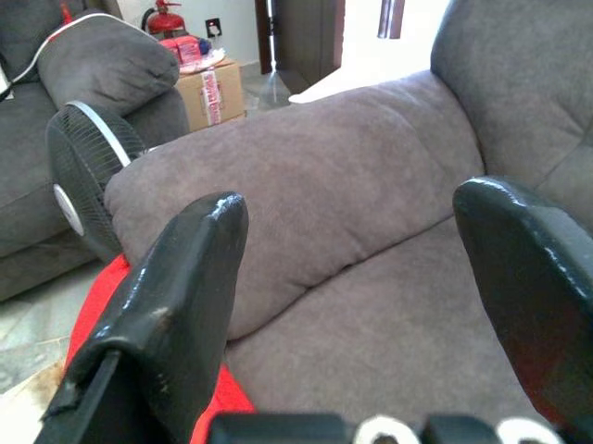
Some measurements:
foreground pick, the surface at x=172, y=128 vs the surface at x=351, y=193 ... the surface at x=351, y=193
d_depth(the surface at x=367, y=87, the surface at x=259, y=318) ... 222 mm
range to the surface at x=540, y=155 ... 548 mm
more distant: the surface at x=105, y=18 or the surface at x=388, y=201 ... the surface at x=105, y=18
